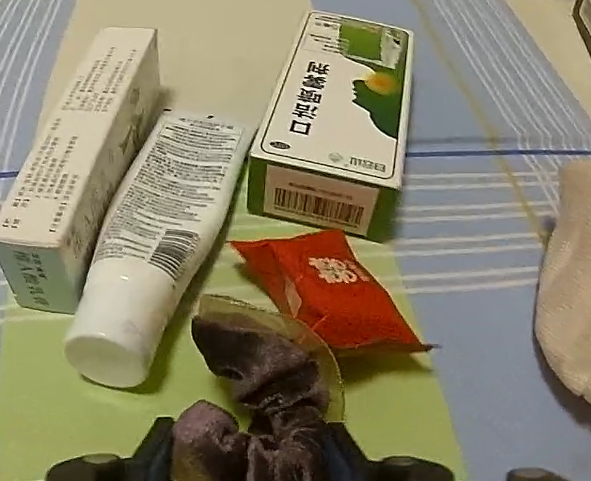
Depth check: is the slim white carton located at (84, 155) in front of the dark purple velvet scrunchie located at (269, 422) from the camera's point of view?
no

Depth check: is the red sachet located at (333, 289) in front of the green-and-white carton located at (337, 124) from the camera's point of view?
yes

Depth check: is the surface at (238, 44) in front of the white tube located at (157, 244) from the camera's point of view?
no

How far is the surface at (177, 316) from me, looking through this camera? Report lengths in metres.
about 0.202 m

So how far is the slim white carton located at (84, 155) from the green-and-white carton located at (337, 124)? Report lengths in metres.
about 0.096 m

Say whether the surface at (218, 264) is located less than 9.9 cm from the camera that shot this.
no

